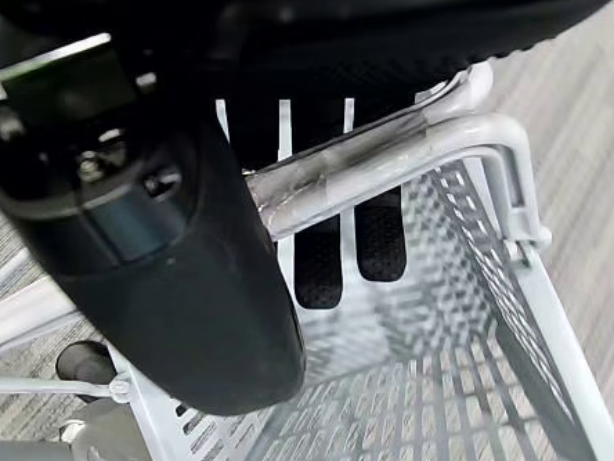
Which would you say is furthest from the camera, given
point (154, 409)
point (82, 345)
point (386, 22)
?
point (82, 345)

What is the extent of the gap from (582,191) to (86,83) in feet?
3.115

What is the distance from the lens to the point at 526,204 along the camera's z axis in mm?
140

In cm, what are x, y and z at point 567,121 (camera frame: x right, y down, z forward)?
(51.3, -21.7, 85.3)

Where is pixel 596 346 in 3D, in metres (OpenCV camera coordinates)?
(0.499, 0.200, 0.750)

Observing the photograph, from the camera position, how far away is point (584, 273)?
78.0cm

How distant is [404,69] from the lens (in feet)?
0.203

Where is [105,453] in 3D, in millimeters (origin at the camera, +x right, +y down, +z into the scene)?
(-122, 134, 247)

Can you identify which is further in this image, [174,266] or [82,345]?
[82,345]

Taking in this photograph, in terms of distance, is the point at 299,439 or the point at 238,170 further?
the point at 299,439

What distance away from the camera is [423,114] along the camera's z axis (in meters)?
0.101

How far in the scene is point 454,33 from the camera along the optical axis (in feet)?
0.183

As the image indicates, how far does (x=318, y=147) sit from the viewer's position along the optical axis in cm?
10.2

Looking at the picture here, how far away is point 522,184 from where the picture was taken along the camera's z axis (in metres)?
0.128

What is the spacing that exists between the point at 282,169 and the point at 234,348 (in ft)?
0.146

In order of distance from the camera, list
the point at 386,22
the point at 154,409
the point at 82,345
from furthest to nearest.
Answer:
the point at 82,345
the point at 154,409
the point at 386,22

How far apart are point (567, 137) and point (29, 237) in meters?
0.979

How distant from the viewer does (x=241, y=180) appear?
0.231 feet

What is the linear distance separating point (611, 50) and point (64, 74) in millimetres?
1168

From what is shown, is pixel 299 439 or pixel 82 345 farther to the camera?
pixel 82 345

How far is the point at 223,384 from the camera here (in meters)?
0.083

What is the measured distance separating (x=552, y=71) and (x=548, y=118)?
11.1 centimetres

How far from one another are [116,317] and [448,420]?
0.274 m
